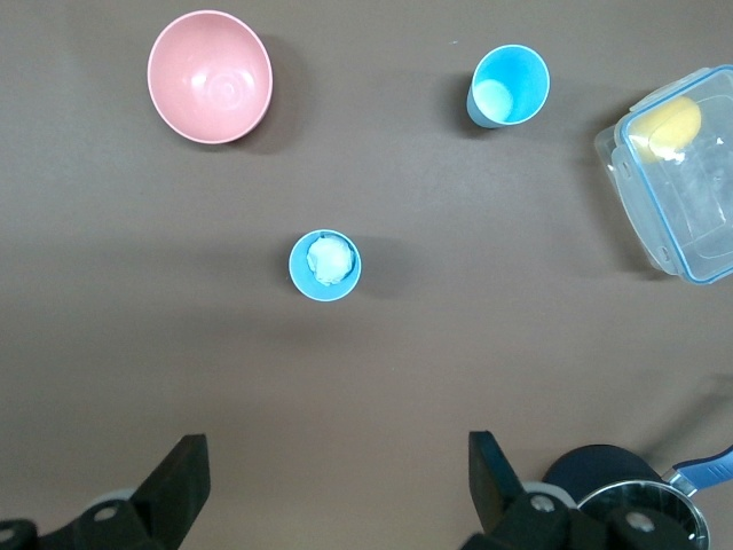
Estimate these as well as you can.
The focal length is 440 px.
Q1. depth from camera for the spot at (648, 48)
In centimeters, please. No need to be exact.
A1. roughly 51 cm

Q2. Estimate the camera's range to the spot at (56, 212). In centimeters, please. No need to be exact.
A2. roughly 54 cm

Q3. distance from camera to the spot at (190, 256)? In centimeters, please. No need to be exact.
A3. roughly 55 cm

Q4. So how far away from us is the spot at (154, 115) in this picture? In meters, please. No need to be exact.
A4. roughly 0.52 m

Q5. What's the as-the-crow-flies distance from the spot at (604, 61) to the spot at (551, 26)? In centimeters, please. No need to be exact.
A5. roughly 7 cm

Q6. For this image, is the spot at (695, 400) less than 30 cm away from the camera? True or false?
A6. false

